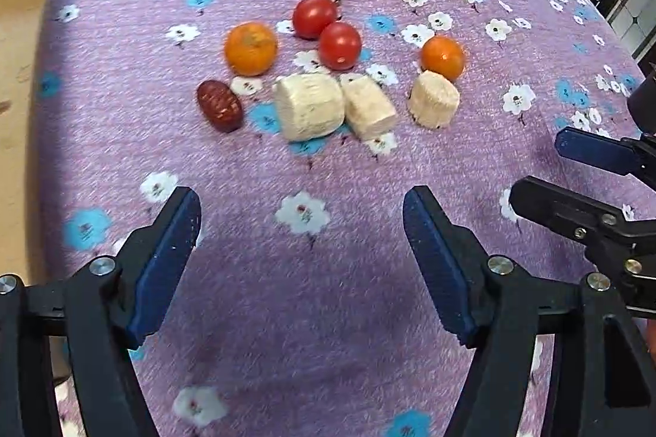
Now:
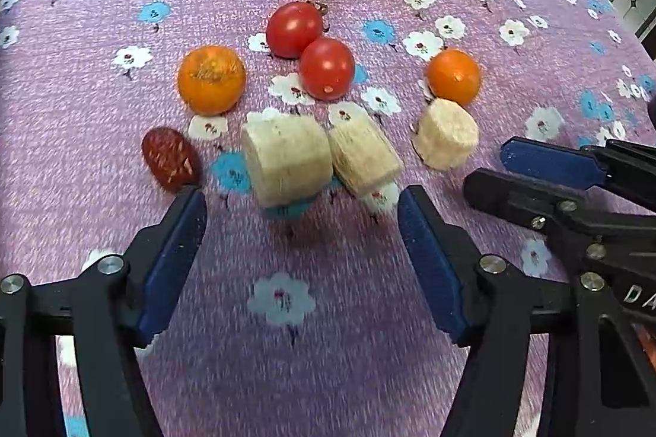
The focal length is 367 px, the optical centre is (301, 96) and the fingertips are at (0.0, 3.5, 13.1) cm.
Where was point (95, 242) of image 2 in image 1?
[153, 166]
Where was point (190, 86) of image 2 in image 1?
[235, 51]
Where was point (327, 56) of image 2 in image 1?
[340, 35]
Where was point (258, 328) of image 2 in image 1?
[284, 234]
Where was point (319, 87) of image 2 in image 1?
[334, 59]
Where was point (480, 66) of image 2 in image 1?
[464, 51]
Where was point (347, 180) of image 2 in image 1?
[355, 123]
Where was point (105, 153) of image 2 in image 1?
[162, 101]
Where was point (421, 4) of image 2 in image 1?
[416, 2]
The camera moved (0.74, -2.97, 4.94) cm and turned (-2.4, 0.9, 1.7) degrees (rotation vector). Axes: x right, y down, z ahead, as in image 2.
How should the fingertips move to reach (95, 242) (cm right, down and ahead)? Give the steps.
Same point in image 1: (153, 166)
Lens distortion: too large to triangulate
Depth by eye ≈ 12.6 cm
Right of the camera ≈ -8.5 cm
Down from the camera ≈ 6.1 cm
Offset = (right, down, depth) − fingertips = (-8.5, 6.1, 12.6) − (0.0, 3.5, 13.1) = (-8.5, 2.6, -0.5) cm
If I closed now, would that point be between the fingertips? no
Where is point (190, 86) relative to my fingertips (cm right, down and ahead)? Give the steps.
Same point in image 1: (235, 51)
Lens distortion: small
Corrected for the turn = (235, 51) rotated by (2.4, -0.9, -1.7) degrees = (227, 37)
Disparity in y = 37 − 86 = -49 px
Pixels from centre = 37 − 96 = -59 px
Depth = (focal length × move down − pixels from centre × move ahead) / disparity = (367 × (-2.97) − (-59) × 4.94) / (-49) = (-1089.99 − (-291.46)) / (-49) = -798.53 / (-49) = 16.3 cm
Right of the camera ≈ -5.1 cm
Down from the camera ≈ -0.5 cm
Offset = (right, down, depth) − fingertips = (-5.1, -0.5, 16.3) − (0.0, 3.5, 13.1) = (-5.1, -4.0, 3.2) cm
If I closed now, would that point be between the fingertips? no
